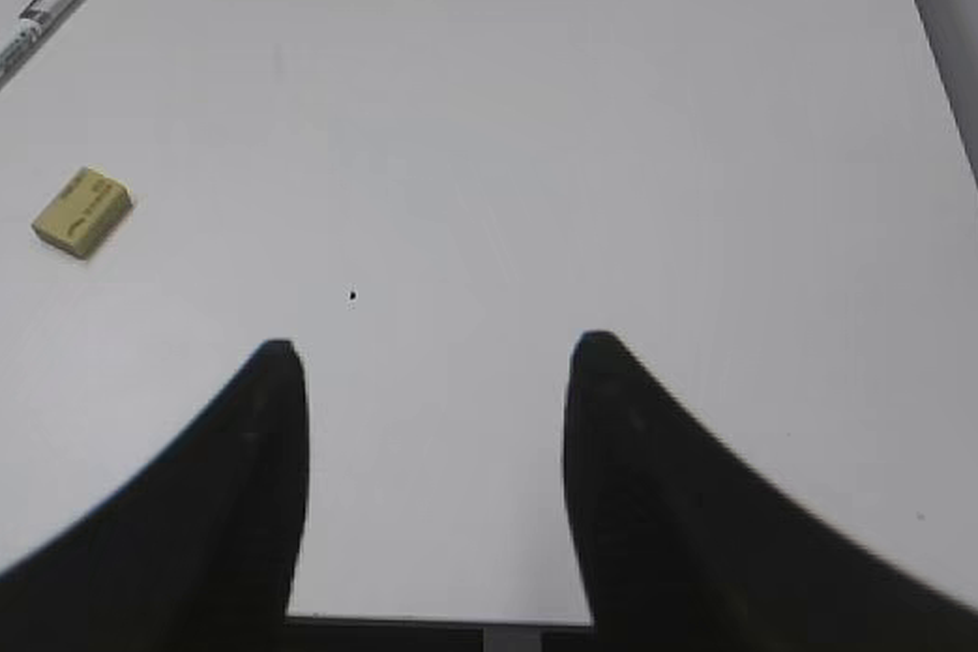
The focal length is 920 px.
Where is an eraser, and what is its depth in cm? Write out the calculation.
Location: (83, 214)
Endpoints: (55, 246), (113, 179)
Size in the image = sqrt((113 - 55)^2 + (246 - 179)^2) = 89 px
True size ≈ 3.3 cm
Depth = focal length * true size / size in the image = 920 * 3.3 / 89 = 34.1 cm
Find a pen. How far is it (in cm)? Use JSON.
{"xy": [8, 57], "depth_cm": 39.0}
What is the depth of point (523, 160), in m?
0.40
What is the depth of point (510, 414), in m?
0.34
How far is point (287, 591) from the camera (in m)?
0.11
